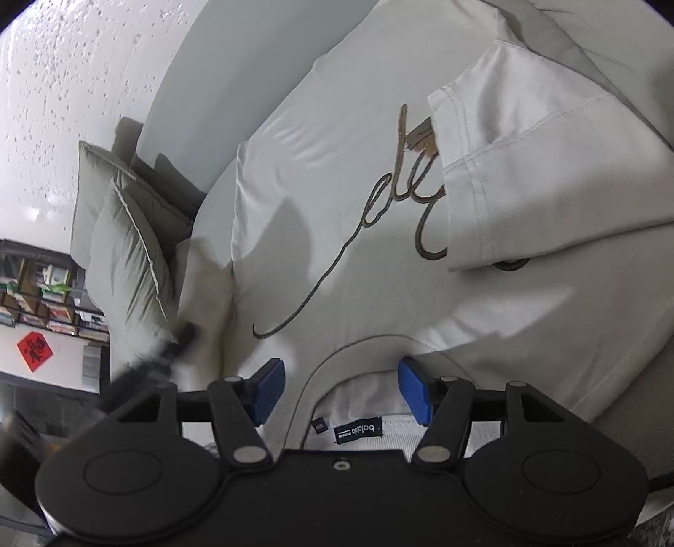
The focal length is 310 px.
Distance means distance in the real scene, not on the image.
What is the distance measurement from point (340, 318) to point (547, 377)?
13.3 centimetres

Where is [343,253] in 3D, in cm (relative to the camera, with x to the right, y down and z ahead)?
(-0.2, -2.7, 22.7)

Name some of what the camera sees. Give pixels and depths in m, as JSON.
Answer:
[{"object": "cushions", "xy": [122, 235], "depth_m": 0.611}, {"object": "grey sofa", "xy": [189, 84], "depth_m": 0.471}, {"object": "collar", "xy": [358, 349], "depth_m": 0.182}]

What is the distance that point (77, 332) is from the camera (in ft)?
6.818

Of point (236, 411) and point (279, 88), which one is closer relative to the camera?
point (236, 411)

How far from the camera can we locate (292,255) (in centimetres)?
28.8

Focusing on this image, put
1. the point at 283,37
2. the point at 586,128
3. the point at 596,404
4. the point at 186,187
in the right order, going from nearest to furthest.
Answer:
the point at 596,404 → the point at 586,128 → the point at 283,37 → the point at 186,187

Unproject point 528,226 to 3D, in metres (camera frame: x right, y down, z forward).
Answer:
(0.083, -0.030, 0.124)

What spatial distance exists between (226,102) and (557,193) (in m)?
0.597

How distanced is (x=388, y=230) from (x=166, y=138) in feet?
2.240

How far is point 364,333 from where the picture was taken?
183 millimetres

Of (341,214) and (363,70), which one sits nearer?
(341,214)

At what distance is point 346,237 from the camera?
0.760 feet

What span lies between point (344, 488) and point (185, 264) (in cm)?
78.1

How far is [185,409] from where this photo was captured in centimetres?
8.1

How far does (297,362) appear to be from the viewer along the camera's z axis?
0.740 feet

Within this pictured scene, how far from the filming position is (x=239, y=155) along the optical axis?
50.3cm

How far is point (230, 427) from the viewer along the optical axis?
0.216 ft
